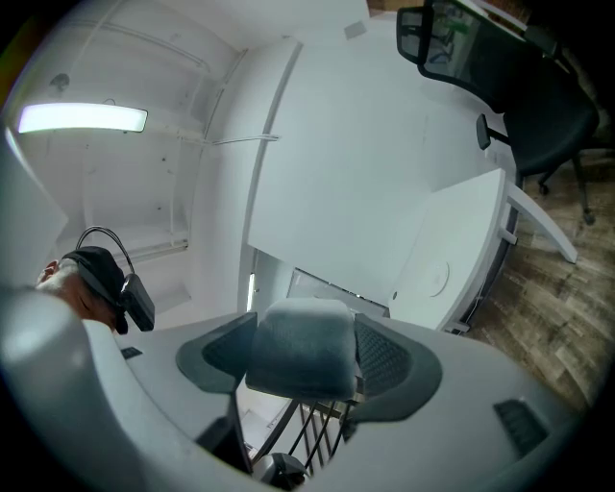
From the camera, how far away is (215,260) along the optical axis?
1767 millimetres

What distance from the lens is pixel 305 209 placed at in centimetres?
118.1

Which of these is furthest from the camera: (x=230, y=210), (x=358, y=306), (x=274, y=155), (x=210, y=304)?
(x=358, y=306)

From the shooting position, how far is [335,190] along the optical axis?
1.052m

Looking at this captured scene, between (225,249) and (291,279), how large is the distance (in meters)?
2.334

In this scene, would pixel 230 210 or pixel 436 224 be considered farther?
pixel 230 210

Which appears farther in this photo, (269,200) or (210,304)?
(210,304)

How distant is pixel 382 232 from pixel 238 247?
1420 millimetres

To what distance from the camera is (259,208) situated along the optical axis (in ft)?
4.464

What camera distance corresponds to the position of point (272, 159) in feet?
3.935

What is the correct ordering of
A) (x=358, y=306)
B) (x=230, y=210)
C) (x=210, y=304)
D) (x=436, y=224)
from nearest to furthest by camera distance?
1. (x=436, y=224)
2. (x=230, y=210)
3. (x=210, y=304)
4. (x=358, y=306)

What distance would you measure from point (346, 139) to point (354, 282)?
3.700 ft

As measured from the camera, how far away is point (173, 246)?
1.791 meters

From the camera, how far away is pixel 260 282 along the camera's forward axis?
3751 millimetres

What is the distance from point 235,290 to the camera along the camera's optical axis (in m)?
1.726

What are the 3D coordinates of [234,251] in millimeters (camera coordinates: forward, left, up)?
(1561, 838, -74)

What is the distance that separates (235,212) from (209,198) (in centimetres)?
56.2

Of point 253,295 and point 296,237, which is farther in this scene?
point 253,295

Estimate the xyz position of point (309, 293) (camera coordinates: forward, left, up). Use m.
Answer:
(3.669, -0.048, -1.271)

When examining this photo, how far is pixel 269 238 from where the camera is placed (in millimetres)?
1387

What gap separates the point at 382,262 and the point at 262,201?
118.5 cm

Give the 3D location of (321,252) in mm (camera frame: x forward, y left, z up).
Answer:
(1203, -111, -62)

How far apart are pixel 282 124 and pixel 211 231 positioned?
58.43 inches
